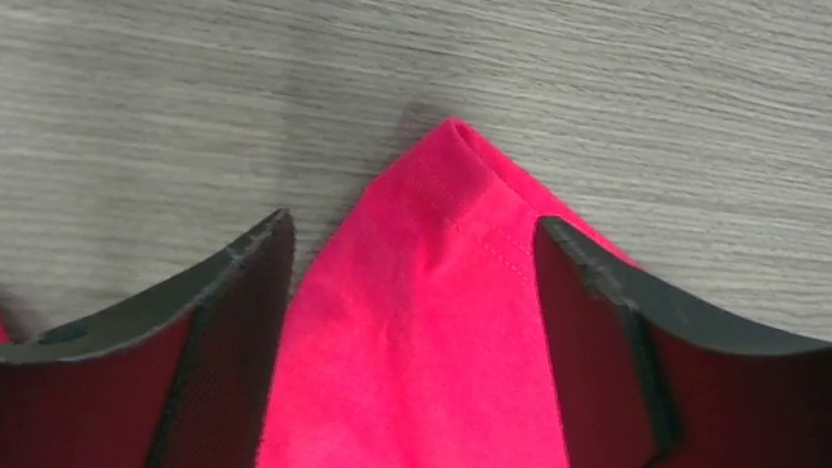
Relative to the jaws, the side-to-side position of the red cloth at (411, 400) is three millimetres to the left.
